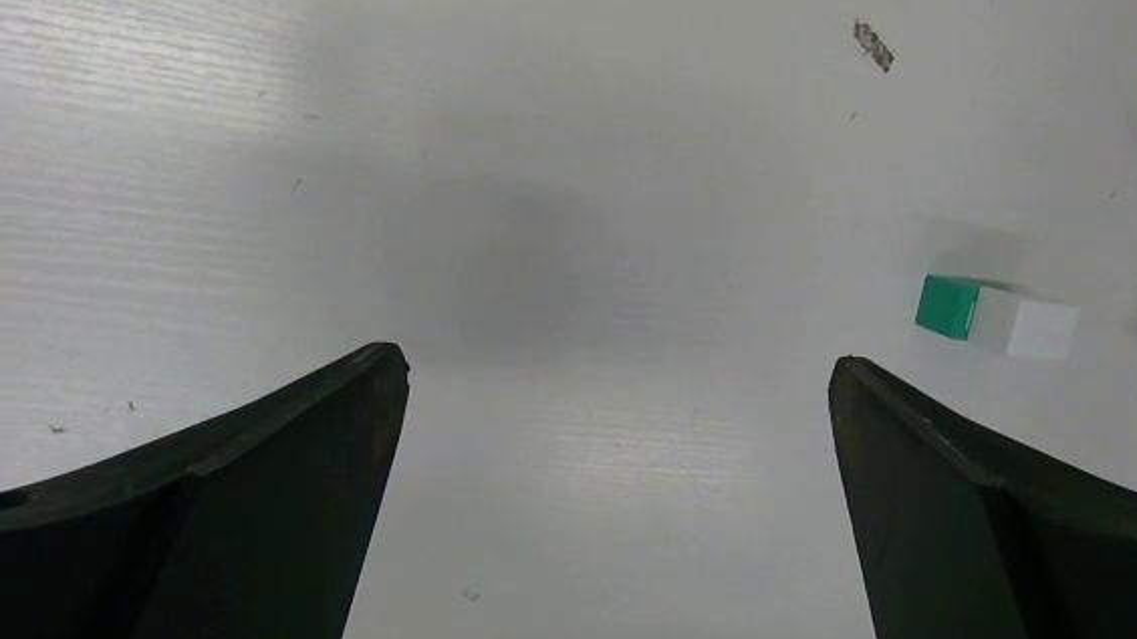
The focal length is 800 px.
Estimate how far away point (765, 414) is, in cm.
42.3
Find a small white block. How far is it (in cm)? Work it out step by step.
Location: (1015, 323)
Edges: (974, 312), (1072, 339)
Size in pixels = sqrt((1072 - 974)^2 + (339 - 312)^2) = 102 px
Real size ≈ 5.3 cm
Distance from the camera = focal length * real size / size in pixels = 800 * 5.3 / 102 = 41.6 cm
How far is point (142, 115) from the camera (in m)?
0.288
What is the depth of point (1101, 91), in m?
0.462
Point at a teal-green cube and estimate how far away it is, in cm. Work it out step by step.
Location: (948, 303)
Edges: (919, 299), (974, 313)
Size in pixels = sqrt((974 - 919)^2 + (313 - 299)^2) = 57 px
Real size ≈ 3.1 cm
Distance from the camera = focal length * real size / size in pixels = 800 * 3.1 / 57 = 43.5 cm
